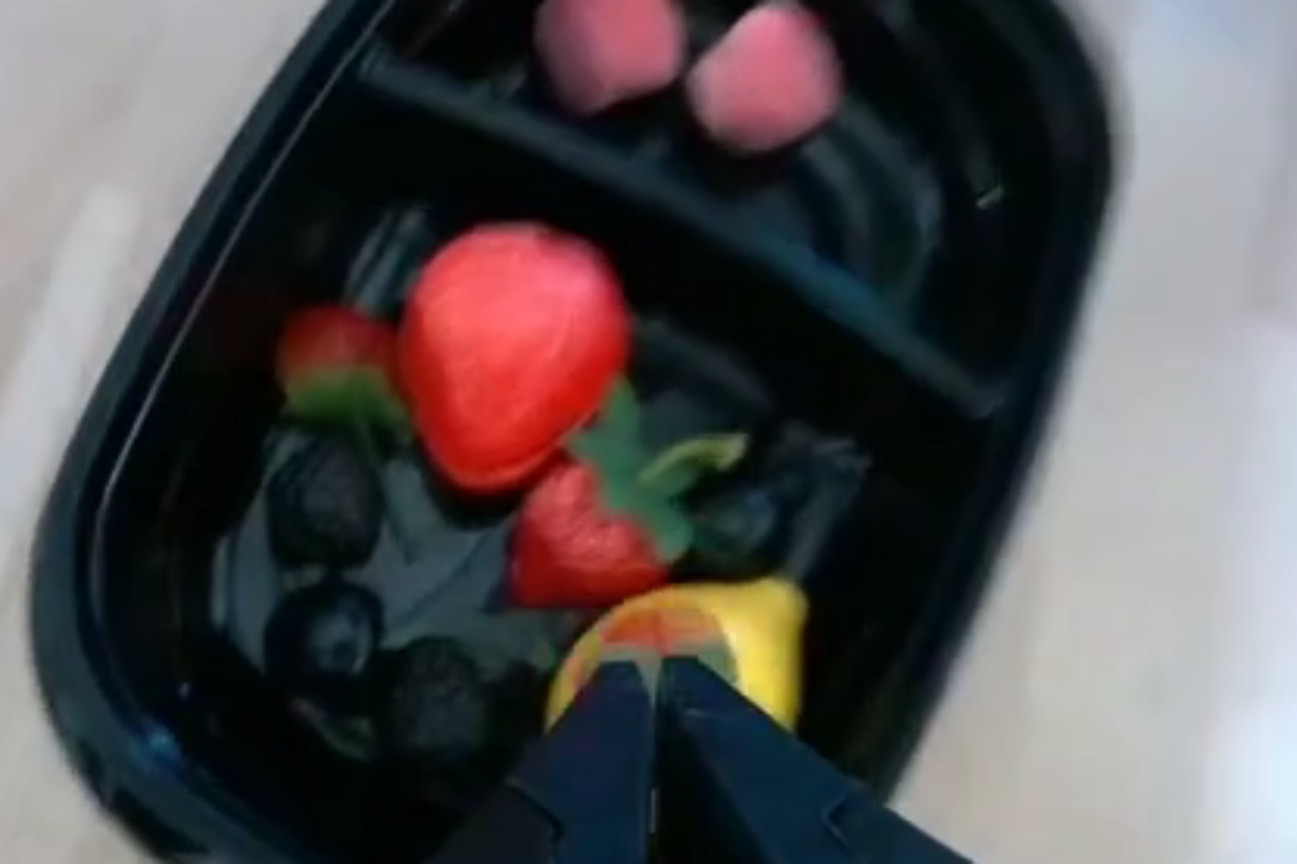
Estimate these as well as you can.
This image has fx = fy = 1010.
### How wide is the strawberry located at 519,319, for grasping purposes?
It measures about 4.8 centimeters.

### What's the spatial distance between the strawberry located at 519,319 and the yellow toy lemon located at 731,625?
That's roughly 6.8 centimeters.

